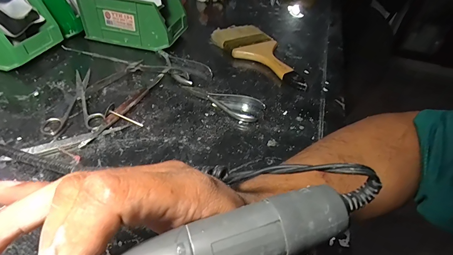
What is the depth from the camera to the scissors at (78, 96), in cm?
37.8
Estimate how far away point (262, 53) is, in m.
0.490
